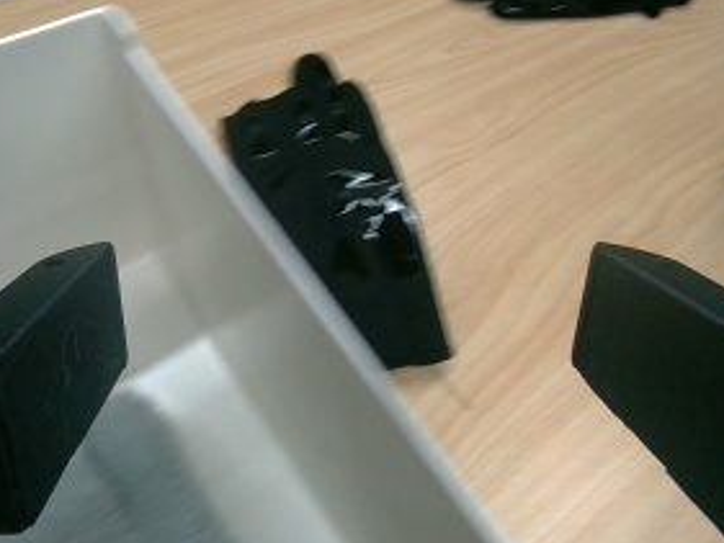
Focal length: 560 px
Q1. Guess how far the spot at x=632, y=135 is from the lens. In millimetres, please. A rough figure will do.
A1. About 421 mm.

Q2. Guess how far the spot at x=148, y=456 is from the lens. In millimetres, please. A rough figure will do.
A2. About 239 mm.

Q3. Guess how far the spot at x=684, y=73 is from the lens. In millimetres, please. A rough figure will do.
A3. About 469 mm.

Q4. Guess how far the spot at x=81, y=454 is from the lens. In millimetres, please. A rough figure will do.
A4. About 232 mm.

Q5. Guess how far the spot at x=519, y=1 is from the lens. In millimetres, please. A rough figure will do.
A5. About 454 mm.

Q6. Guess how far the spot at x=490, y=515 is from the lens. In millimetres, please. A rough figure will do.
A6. About 269 mm.

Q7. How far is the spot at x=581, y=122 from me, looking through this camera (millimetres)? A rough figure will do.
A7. About 415 mm.

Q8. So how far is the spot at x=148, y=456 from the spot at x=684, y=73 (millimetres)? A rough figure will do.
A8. About 483 mm.

